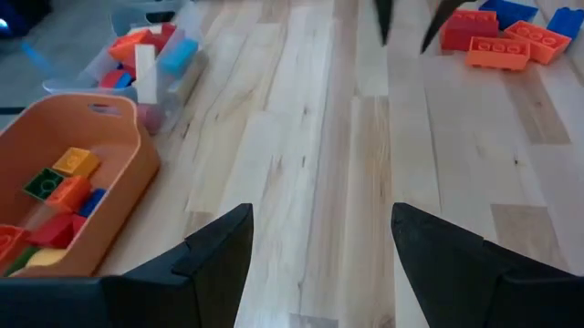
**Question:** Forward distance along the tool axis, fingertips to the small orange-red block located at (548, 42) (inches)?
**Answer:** 11.5 inches

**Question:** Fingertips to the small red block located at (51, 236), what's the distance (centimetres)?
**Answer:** 30.6 centimetres

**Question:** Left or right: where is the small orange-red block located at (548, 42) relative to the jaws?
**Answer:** right

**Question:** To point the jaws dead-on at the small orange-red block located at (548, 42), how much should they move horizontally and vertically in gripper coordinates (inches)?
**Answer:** right by 11.7 inches, up by 3.0 inches

